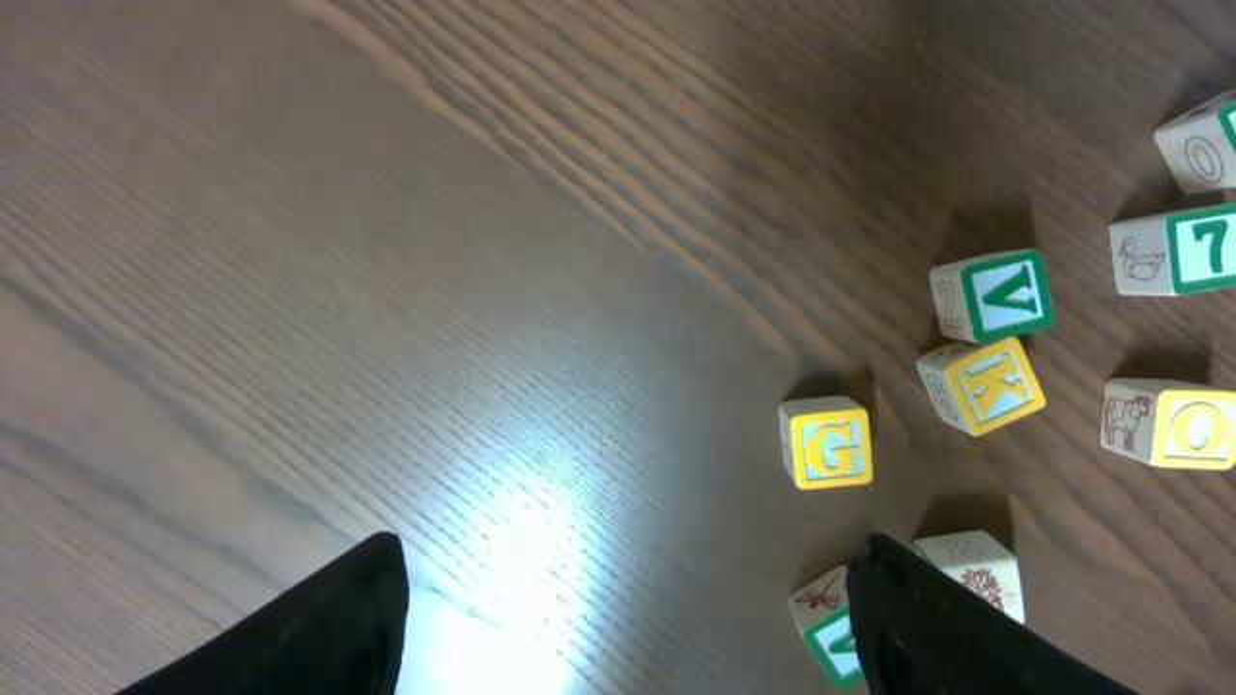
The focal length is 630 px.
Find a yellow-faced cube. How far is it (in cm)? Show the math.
Position in the image: (825, 427)
Endpoints: (782, 447), (870, 438)
Apparent size = √((870 − 782)² + (447 − 438)²) = 88 px
Actual size ≈ 3.4 cm
Distance from the camera = focal length × actual size ÷ apparent size = 630 × 3.4 ÷ 88 = 24.3 cm
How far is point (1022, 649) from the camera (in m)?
0.061
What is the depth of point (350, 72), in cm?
27.7
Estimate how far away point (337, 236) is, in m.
0.284
